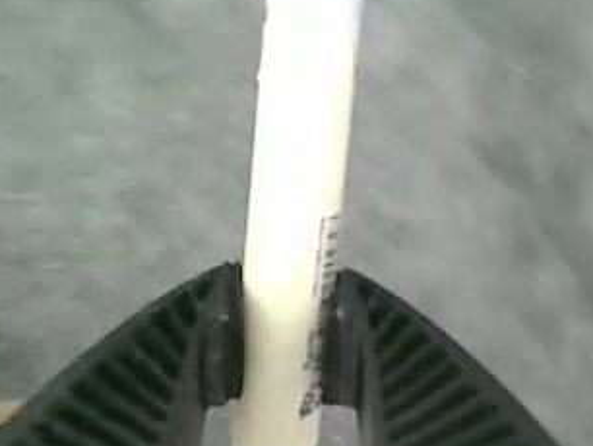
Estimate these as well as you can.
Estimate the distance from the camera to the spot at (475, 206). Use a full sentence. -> Relative to the camera, the spot at (475, 206) sits at a depth of 9.7 in.
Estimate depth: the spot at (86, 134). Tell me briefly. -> The spot at (86, 134) is at a depth of 9.3 in.
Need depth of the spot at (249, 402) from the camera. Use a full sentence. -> In this image, the depth of the spot at (249, 402) is roughly 5.2 in.
